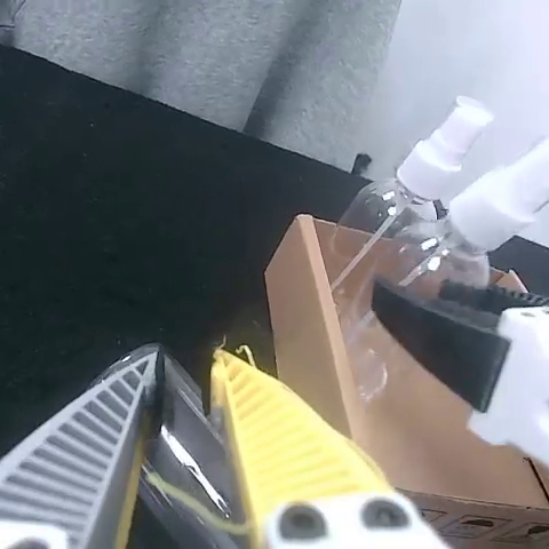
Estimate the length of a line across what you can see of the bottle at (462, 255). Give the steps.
True size ≈ 3.5 cm
Endpoints: (430, 222), (488, 281)
Size in pixels = √((488 − 430)² + (281 − 222)²) = 83 px
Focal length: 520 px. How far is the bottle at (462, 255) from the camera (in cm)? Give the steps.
Distance from the camera = focal length × true size / size in pixels = 520 × 3.5 / 83 = 21.9 cm
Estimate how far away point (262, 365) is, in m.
0.271
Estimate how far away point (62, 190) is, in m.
0.305
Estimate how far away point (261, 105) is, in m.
0.506
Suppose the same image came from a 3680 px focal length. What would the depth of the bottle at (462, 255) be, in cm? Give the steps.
Distance from the camera = focal length × true size / size in pixels = 3680 × 3.5 / 83 = 155.2 cm
